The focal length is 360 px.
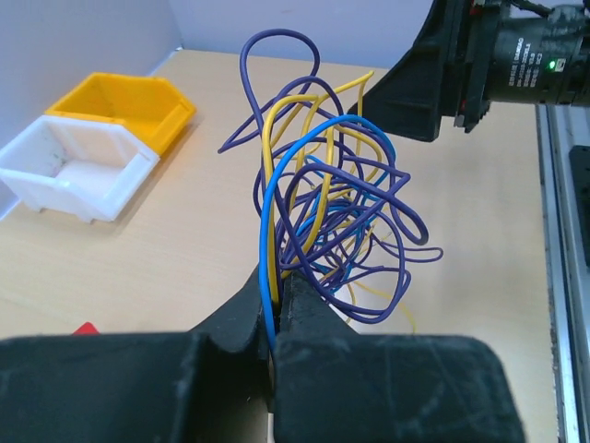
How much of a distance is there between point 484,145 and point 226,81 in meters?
0.470

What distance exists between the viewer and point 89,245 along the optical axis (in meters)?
0.467

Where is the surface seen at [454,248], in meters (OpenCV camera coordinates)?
(0.182, 0.026, 0.419)

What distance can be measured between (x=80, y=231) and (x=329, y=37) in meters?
0.554

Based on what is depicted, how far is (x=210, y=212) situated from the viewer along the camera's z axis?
48.6 cm

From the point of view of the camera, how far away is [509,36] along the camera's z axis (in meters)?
0.232

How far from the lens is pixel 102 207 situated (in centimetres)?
44.9

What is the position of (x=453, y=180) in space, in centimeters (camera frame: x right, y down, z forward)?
(21.0, -6.3, 48.5)

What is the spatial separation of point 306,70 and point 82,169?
0.431 metres

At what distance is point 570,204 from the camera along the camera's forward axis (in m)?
0.438

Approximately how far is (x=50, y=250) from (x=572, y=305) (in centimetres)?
61.9

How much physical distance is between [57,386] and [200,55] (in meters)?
0.846

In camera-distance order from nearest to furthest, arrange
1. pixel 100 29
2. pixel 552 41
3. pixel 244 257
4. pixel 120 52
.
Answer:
pixel 552 41 < pixel 244 257 < pixel 100 29 < pixel 120 52

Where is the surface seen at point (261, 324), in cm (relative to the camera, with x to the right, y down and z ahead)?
(-0.8, 2.3, 8.4)

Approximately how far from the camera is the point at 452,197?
18.39 inches

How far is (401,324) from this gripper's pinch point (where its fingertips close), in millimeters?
260

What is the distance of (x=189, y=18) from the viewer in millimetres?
761

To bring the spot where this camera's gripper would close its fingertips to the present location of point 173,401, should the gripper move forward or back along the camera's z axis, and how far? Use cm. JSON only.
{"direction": "back", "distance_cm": 11.7}

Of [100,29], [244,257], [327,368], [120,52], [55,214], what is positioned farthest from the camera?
[120,52]

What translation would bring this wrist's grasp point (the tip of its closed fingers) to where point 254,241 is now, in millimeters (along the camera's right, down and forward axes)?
(-47, 2, 301)

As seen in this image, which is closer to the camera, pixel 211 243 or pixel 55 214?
pixel 211 243

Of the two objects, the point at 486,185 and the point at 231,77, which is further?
the point at 231,77

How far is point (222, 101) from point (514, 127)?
0.482 metres

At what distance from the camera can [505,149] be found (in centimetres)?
51.4

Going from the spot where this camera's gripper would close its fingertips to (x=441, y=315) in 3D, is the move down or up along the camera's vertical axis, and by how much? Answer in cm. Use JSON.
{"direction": "down", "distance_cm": 7.5}

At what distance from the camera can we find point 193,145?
1.891ft

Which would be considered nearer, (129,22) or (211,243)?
(211,243)
